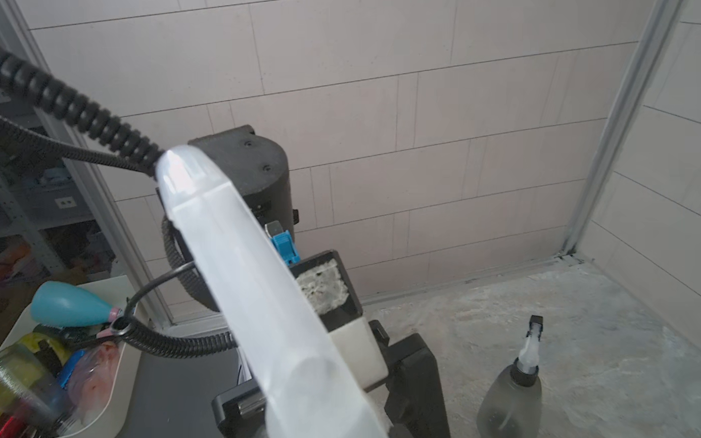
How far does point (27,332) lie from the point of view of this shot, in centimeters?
Estimated at 65.2cm.
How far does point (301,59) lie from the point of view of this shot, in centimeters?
Estimated at 56.9cm.
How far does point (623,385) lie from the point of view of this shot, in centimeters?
Estimated at 60.2cm.
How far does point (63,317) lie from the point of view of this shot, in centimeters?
Estimated at 64.6cm.
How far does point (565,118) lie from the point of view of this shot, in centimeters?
Estimated at 74.2cm.
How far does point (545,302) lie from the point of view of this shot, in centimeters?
Estimated at 75.7cm.
